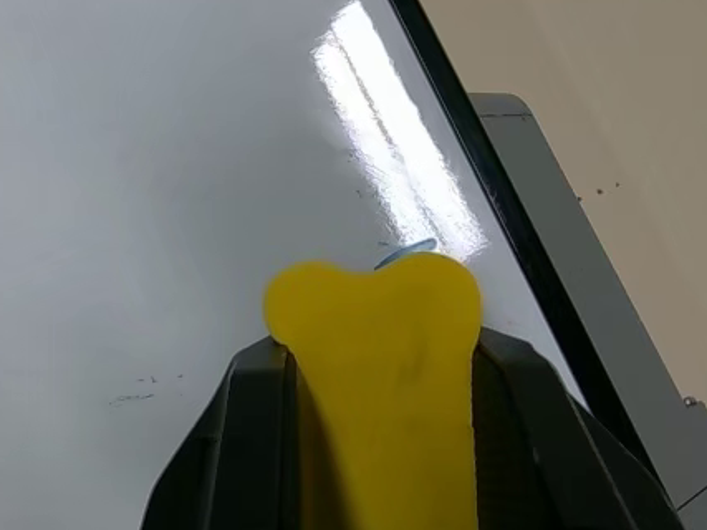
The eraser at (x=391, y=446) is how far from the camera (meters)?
0.09
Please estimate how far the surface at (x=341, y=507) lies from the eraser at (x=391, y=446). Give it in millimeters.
10
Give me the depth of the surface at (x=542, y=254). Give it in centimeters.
11
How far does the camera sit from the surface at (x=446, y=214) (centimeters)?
12
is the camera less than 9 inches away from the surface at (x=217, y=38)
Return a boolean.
true
